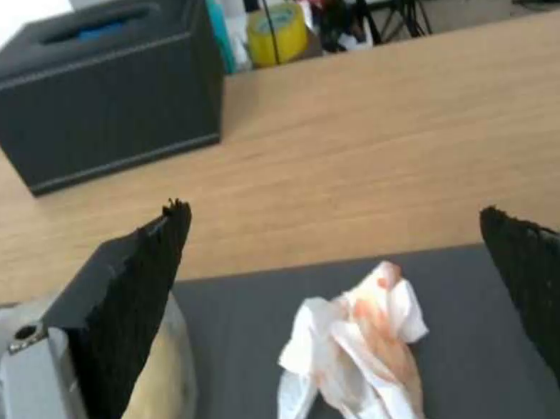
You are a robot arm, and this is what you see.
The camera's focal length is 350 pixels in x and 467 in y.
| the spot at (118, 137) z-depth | 34.8 centimetres. |
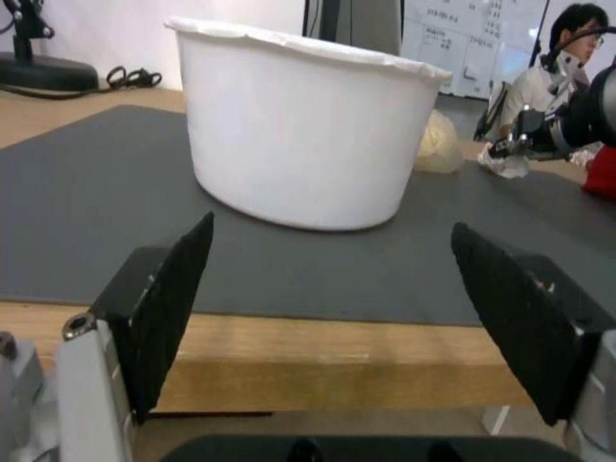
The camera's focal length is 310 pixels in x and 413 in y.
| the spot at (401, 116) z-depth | 19.7 centimetres. |
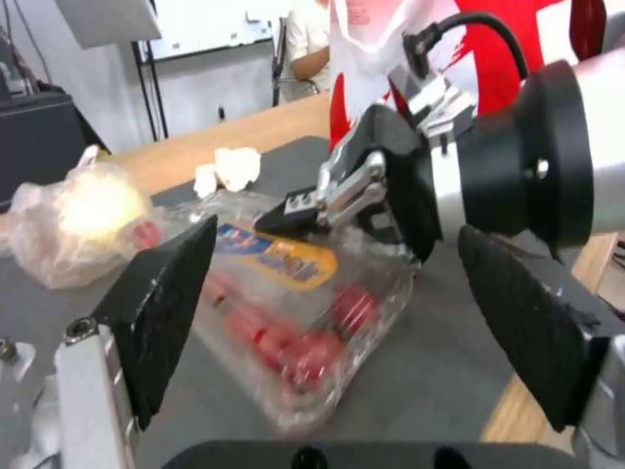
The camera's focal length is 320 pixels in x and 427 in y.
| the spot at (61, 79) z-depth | 210.2 centimetres. |
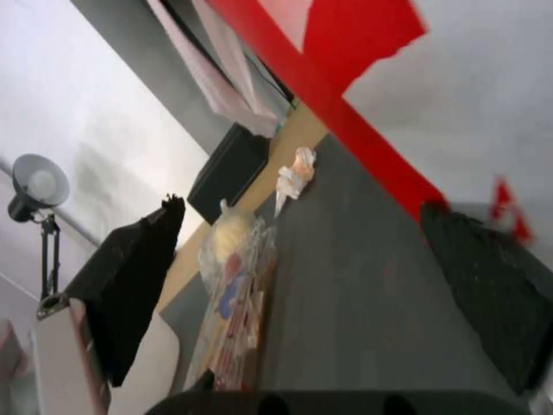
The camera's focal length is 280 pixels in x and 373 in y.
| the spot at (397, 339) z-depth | 21.0 centimetres. |
